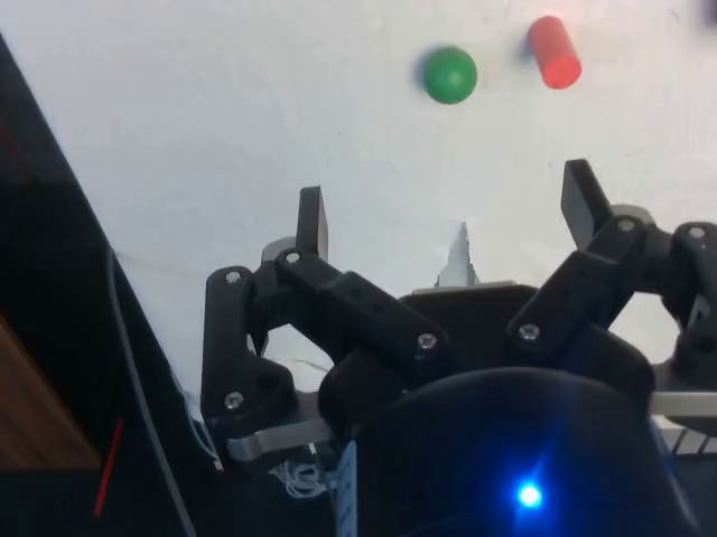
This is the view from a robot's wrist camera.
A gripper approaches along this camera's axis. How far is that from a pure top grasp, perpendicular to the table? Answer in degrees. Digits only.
47
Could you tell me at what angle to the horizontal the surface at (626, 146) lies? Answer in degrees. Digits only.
0
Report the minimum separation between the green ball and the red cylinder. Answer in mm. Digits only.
43
